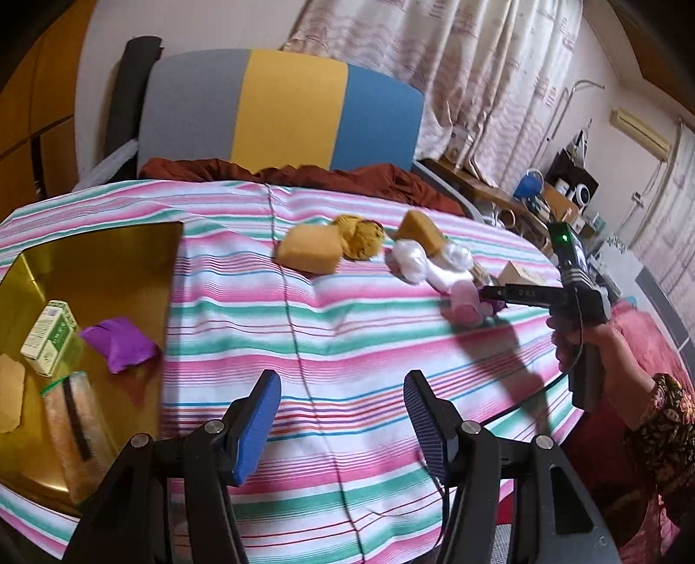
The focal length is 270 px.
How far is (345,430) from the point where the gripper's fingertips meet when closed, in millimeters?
87

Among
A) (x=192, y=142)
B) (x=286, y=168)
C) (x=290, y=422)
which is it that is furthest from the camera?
(x=192, y=142)

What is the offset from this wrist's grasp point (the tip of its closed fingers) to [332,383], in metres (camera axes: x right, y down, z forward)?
(-0.007, 0.034, 0.087)

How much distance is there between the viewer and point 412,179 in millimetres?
741

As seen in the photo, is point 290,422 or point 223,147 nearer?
point 290,422

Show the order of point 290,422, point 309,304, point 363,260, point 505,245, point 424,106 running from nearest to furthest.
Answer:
point 290,422 → point 309,304 → point 363,260 → point 505,245 → point 424,106

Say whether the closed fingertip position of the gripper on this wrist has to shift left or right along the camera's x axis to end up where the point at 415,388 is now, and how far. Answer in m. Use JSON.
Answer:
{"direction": "right", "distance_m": 0.030}

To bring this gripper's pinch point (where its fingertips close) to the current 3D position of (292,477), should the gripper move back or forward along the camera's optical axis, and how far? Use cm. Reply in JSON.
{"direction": "forward", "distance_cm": 2.0}

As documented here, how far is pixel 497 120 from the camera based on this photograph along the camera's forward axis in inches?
40.00

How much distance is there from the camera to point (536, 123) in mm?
1079

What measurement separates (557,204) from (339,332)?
241.9 cm

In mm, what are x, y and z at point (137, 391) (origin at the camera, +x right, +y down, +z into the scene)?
(-164, 72, 159)

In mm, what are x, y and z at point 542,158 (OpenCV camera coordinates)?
(1672, -1200, 1498)

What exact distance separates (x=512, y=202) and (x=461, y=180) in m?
0.415

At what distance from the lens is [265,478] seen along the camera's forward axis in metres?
0.145

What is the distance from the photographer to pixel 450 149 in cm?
117.7

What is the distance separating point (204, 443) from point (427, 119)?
4.856ft

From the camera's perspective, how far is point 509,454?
0.062 m

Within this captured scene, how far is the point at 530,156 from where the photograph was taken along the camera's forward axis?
133.1 cm

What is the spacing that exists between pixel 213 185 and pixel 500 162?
1.650 m

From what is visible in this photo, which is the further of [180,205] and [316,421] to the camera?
[180,205]

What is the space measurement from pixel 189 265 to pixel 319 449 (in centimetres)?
23.9

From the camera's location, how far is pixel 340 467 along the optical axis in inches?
6.48

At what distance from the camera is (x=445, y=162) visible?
1206 millimetres

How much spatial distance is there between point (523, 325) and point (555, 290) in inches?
7.41

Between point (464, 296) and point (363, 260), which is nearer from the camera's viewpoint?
point (464, 296)

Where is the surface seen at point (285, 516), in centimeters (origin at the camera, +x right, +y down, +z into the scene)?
(-3.6, 13.9, 13.0)
